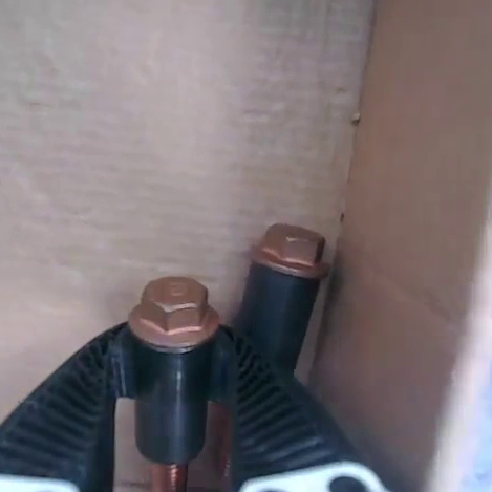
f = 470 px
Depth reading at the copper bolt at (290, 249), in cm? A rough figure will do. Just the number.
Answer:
12
